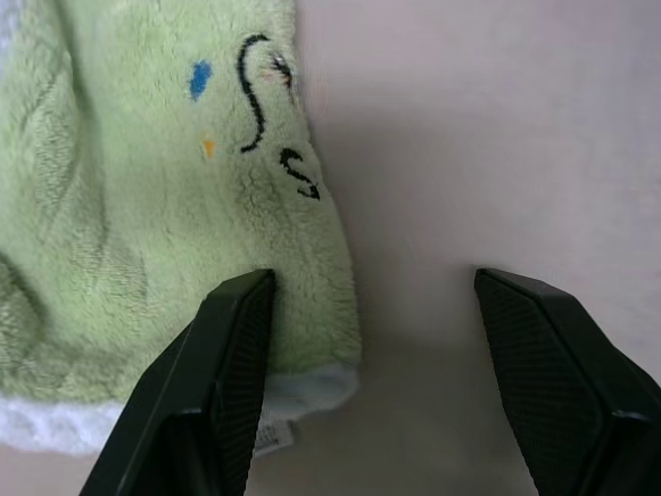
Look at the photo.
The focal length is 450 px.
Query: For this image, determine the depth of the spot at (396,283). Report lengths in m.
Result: The camera is 0.101 m from the spot at (396,283).
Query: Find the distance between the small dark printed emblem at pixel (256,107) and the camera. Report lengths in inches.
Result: Its depth is about 3.9 in.
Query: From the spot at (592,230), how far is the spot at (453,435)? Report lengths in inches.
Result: Just about 2.1 in.
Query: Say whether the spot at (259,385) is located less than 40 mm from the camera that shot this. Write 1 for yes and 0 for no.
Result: 0
